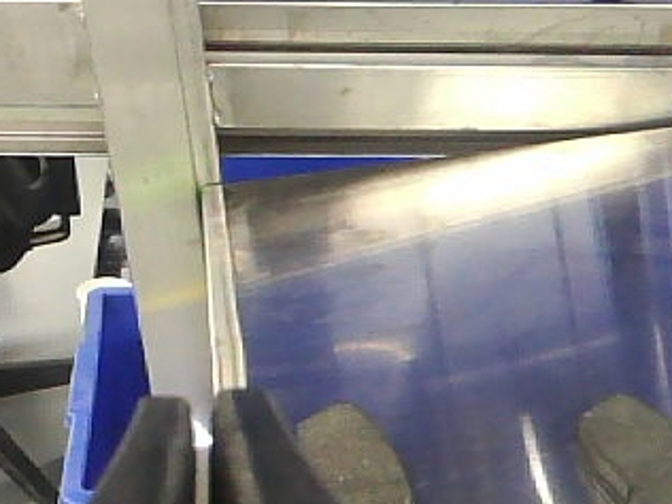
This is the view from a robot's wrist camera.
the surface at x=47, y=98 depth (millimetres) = 635
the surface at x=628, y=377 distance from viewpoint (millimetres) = 429
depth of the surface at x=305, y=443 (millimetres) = 386
